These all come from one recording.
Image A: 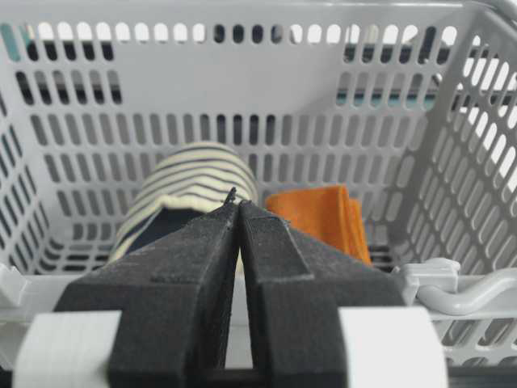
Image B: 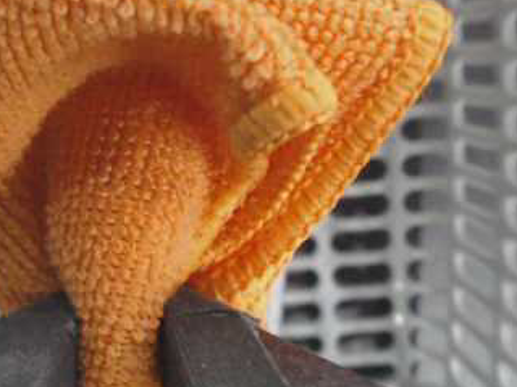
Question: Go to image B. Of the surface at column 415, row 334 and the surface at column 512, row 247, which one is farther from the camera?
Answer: surface at column 415, row 334

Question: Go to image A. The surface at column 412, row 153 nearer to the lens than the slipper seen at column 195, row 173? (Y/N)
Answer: N

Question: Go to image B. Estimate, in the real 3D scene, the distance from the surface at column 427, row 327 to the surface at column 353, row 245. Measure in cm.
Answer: 4.5

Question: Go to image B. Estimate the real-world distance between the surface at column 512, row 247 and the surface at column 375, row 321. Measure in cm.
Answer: 8.8

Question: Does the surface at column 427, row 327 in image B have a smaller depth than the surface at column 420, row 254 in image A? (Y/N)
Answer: Y

